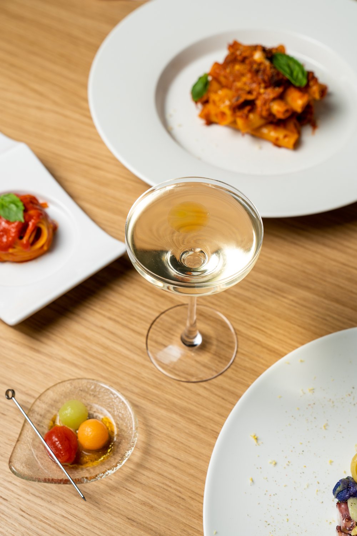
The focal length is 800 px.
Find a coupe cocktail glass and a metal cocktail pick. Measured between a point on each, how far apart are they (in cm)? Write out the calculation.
Coupe cocktail glass: at (192, 267), depth ~ 54.8 cm
Metal cocktail pick: at (12, 397), depth ~ 57.1 cm
Offset across the image ~ 15.9 cm
Depth offset = 57.1 - 54.8 = 2.3 cm
Straight-line distance = sqrt(offset across the image**2 + depth offset**2) = sqrt(15.9**2 + 2.3**2) = 16.1 cm
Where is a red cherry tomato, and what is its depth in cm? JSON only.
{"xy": [62, 443], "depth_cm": 54.3}
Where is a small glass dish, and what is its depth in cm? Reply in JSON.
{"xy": [97, 407], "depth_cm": 58.0}
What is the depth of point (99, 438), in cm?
55.2
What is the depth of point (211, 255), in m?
0.556
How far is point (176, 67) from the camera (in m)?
0.818
